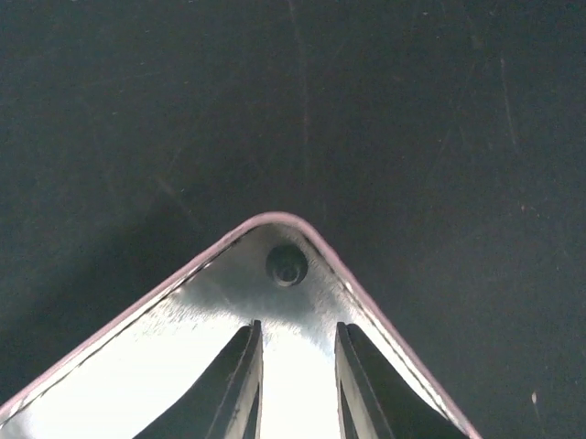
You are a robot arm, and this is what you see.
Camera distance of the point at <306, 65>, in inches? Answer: About 5.7 inches.
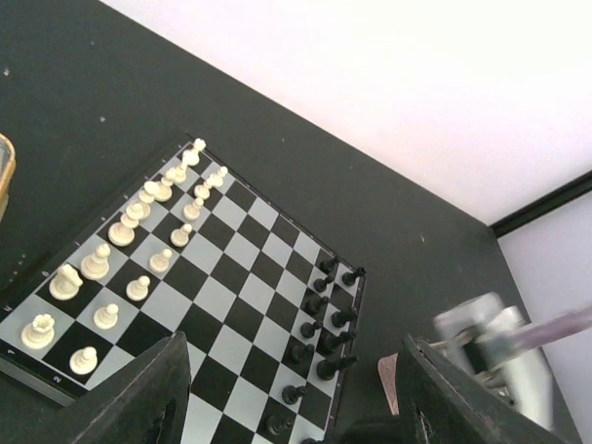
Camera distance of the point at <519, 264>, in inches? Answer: About 34.4 inches.
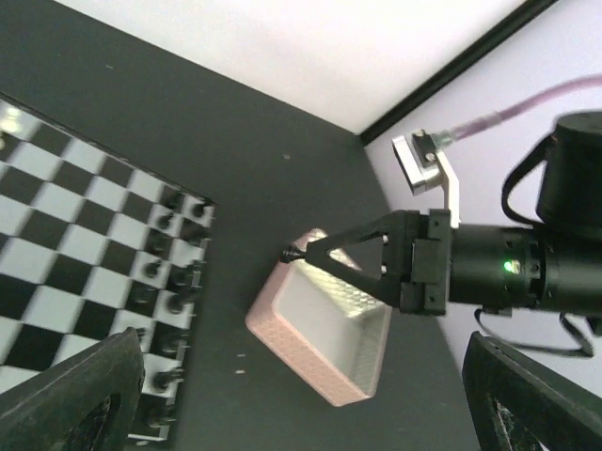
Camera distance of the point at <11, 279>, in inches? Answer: About 11.0 inches.
